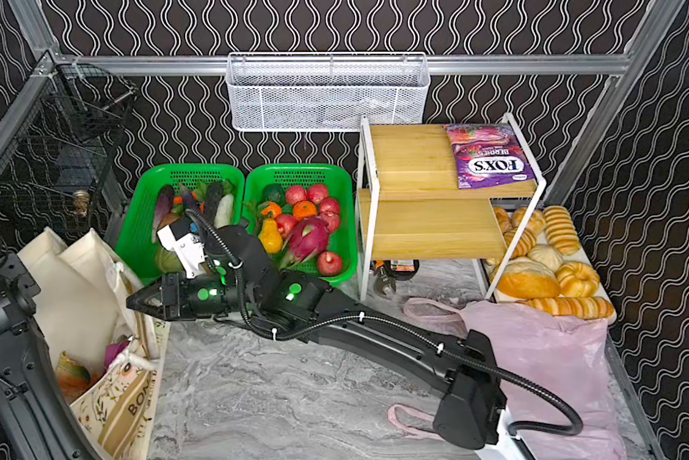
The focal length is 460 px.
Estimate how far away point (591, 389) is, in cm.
89.8
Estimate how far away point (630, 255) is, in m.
0.96
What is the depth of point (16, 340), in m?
0.43
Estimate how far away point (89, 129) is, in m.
0.94
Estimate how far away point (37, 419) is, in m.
0.41
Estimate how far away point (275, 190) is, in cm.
117.0
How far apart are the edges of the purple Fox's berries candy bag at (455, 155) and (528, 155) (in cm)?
12.5
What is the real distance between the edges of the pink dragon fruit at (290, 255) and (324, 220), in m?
0.11
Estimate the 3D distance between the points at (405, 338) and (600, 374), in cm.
60.8
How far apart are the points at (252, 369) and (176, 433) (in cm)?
18.4
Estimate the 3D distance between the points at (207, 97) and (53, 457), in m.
0.84
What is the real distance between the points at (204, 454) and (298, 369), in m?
0.23
